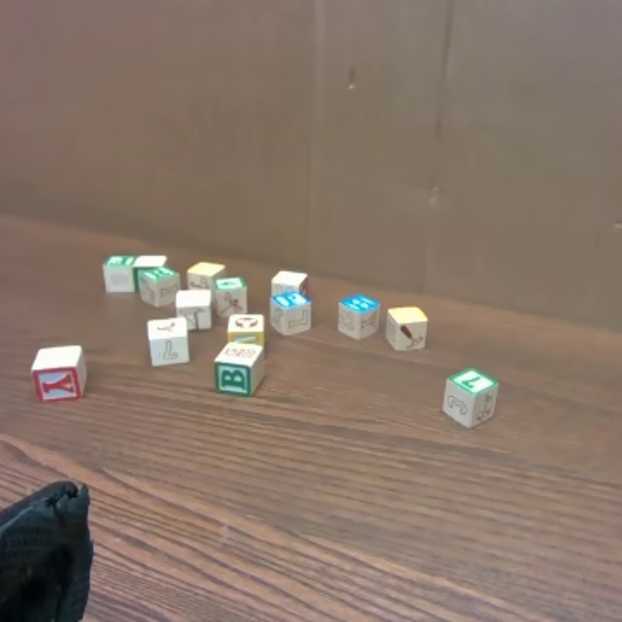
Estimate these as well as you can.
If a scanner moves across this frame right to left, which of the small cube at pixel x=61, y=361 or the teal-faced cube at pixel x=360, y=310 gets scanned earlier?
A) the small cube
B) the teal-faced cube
B
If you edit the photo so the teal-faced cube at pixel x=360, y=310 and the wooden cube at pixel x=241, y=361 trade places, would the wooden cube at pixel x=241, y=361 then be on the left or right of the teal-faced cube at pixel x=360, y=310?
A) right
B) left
A
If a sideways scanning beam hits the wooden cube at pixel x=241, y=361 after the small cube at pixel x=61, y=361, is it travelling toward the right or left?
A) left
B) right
B
